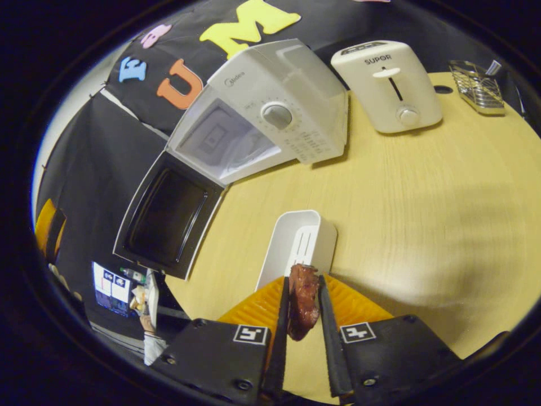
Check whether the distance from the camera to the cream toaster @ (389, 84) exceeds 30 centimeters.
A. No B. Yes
A. No

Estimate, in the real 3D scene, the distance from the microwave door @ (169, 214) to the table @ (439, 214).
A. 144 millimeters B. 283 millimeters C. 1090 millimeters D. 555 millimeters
D. 555 millimeters

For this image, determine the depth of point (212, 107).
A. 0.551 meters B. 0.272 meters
B. 0.272 meters

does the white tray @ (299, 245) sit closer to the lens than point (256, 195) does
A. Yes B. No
A. Yes

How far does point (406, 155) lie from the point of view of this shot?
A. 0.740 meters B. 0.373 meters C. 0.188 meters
C. 0.188 meters

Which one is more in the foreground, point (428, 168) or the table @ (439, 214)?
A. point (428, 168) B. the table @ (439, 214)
B. the table @ (439, 214)

